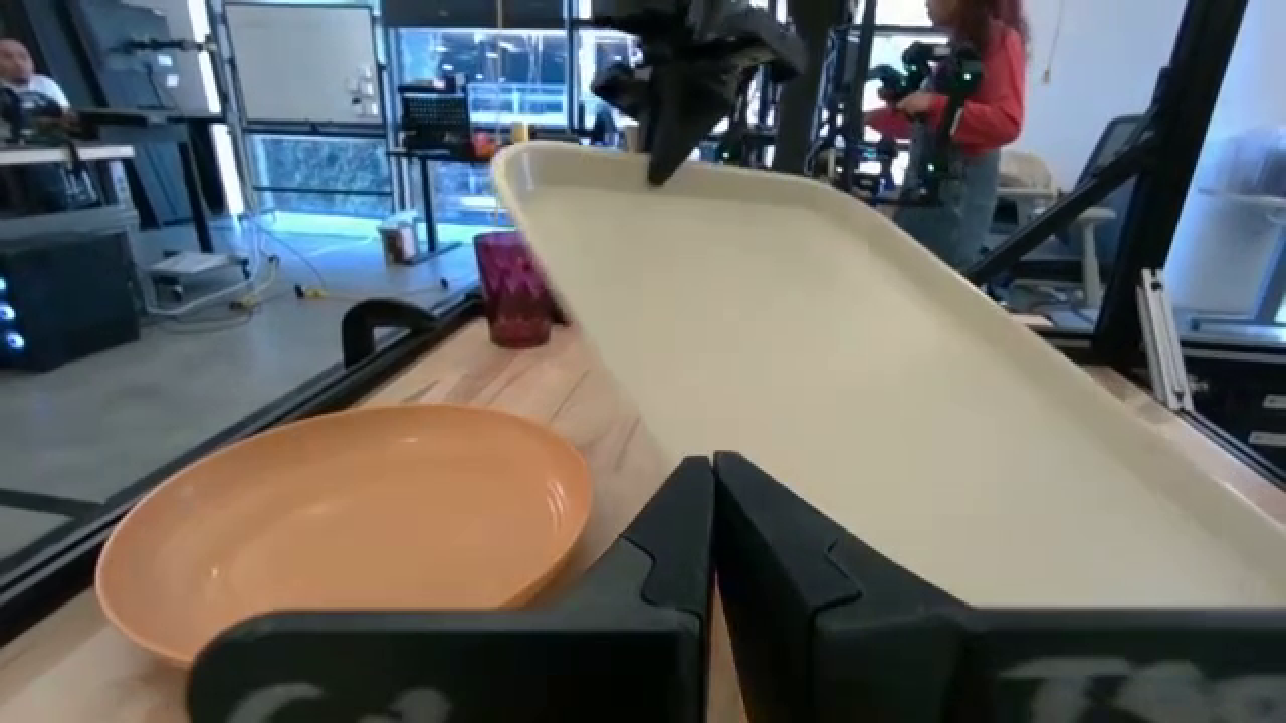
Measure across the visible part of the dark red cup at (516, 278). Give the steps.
Actual span: about 12.2 cm
Edge pixels: (507, 231), (529, 346)
Span in pixels = sqrt((529 - 507)^2 + (346 - 231)^2) = 117 px
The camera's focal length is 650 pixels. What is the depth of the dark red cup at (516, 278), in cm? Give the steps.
Depth = focal length * actual span / span in pixels = 650 * 12.2 / 117 = 67.8 cm
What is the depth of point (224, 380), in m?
2.58
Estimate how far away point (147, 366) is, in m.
2.68
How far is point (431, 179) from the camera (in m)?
4.39
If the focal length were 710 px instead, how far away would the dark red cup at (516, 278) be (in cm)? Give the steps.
Depth = focal length * actual span / span in pixels = 710 * 12.2 / 117 = 74.0 cm
